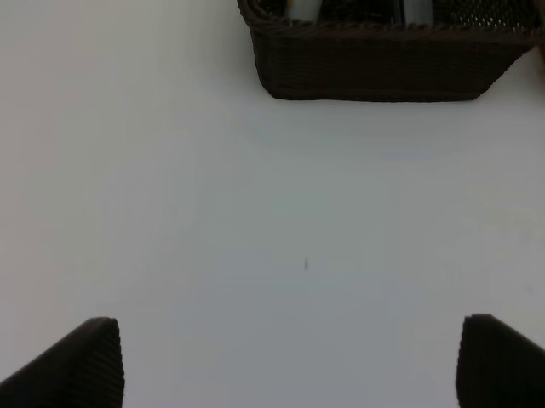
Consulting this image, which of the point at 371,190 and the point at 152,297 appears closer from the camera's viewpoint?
the point at 152,297

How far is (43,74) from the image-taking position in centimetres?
51.3

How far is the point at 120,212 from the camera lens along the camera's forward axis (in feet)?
1.383

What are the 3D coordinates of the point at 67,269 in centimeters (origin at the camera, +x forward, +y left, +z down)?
(38.3, 15.4, 4.6)

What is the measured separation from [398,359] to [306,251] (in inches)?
4.26

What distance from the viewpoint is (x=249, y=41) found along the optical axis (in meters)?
0.590

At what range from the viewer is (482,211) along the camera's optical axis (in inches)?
18.63

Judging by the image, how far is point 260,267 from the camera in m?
0.406

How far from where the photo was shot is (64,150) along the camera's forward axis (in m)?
0.455

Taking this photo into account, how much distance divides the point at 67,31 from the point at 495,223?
0.476 metres

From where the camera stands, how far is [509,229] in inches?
18.28

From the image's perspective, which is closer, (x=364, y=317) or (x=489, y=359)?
(x=489, y=359)

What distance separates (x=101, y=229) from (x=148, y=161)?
8.1cm

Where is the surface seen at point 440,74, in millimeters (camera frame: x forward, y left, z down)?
(499, -157, -128)

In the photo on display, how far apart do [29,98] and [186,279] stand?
24.7 cm

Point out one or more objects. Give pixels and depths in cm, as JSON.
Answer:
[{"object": "dark brown basket", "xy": [375, 63], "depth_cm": 47.7}]

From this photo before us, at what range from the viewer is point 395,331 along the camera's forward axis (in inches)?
15.20

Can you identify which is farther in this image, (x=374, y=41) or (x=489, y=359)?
(x=374, y=41)
